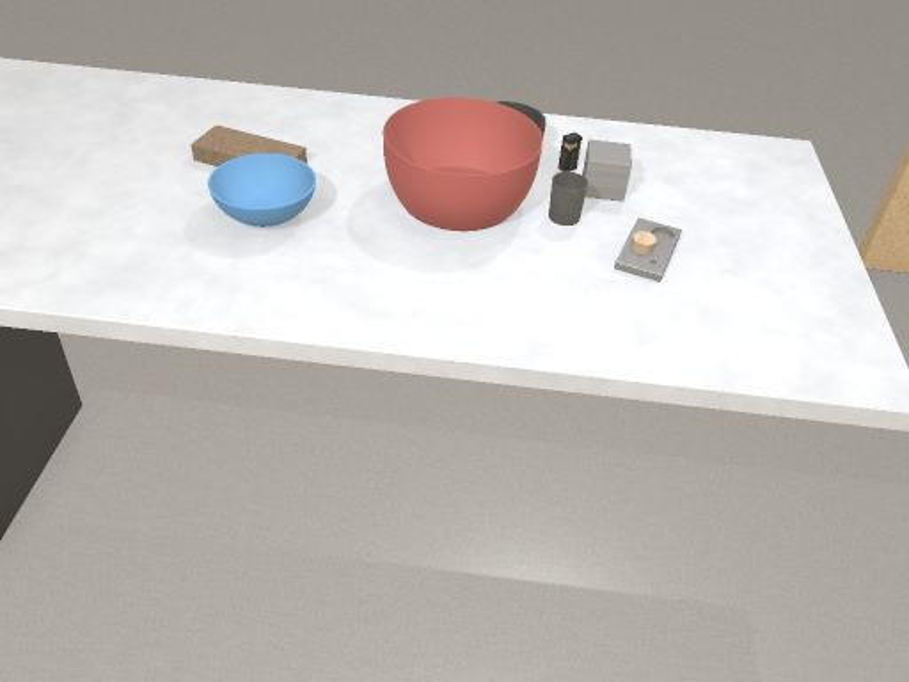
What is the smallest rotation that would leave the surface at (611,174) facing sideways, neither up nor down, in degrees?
0 deg
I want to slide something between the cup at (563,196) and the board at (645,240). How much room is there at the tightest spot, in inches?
2.7 in
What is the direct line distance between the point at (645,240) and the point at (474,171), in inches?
10.8 in
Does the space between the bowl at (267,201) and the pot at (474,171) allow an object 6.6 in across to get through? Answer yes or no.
no
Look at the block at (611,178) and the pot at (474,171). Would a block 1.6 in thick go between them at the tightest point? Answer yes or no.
yes
